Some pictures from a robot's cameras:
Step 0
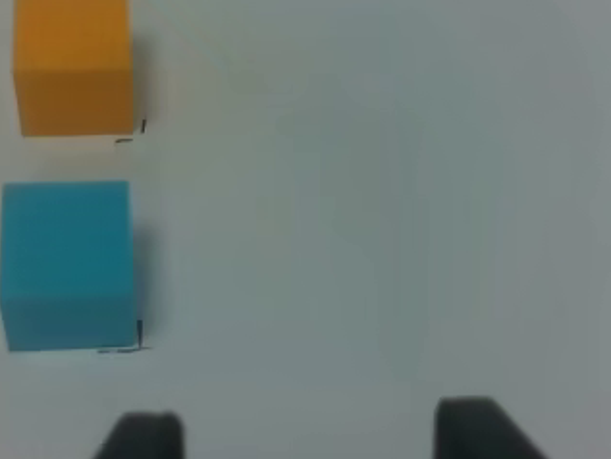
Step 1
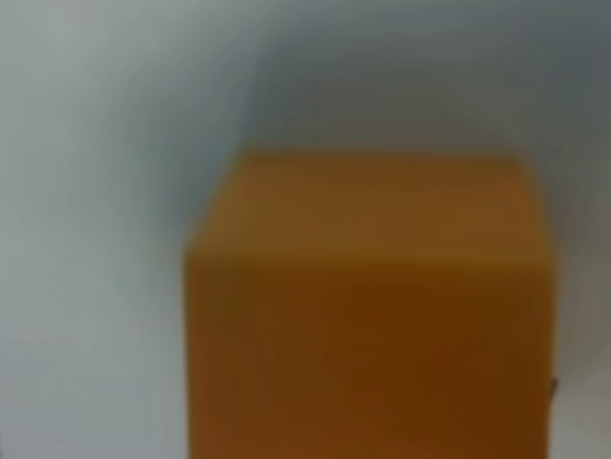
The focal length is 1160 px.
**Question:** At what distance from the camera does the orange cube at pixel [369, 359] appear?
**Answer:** The distance between the lens and the orange cube at pixel [369, 359] is 0.119 metres.

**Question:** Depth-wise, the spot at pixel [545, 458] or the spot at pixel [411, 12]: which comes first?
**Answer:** Of the spot at pixel [411, 12] and the spot at pixel [545, 458], the one nearer the lens is the spot at pixel [545, 458].

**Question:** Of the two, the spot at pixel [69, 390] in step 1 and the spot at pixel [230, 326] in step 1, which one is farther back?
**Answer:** Measured from the camera, the farther of the spot at pixel [69, 390] in step 1 and the spot at pixel [230, 326] in step 1 is the spot at pixel [69, 390] in step 1.

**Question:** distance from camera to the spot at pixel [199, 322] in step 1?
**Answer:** The estimated depth of the spot at pixel [199, 322] in step 1 from the camera is 0.120 metres.

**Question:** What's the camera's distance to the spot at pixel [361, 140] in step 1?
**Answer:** The camera is separated from the spot at pixel [361, 140] in step 1 by 0.156 metres.

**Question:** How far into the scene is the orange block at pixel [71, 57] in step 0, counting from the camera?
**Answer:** The distance between the lens and the orange block at pixel [71, 57] in step 0 is 0.392 metres.

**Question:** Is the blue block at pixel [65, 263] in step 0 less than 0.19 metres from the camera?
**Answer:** no

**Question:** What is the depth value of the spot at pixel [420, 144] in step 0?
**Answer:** The camera depth at the spot at pixel [420, 144] in step 0 is 0.439 metres.

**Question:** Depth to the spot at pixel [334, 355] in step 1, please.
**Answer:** The spot at pixel [334, 355] in step 1 sits 0.119 metres from the camera.

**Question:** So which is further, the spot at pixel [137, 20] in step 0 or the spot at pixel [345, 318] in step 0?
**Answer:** Of the spot at pixel [137, 20] in step 0 and the spot at pixel [345, 318] in step 0, the one farther from the camera is the spot at pixel [137, 20] in step 0.

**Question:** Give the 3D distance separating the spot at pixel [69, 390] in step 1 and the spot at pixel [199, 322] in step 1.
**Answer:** The Euclidean distance from the spot at pixel [69, 390] in step 1 to the spot at pixel [199, 322] in step 1 measures 0.060 metres.

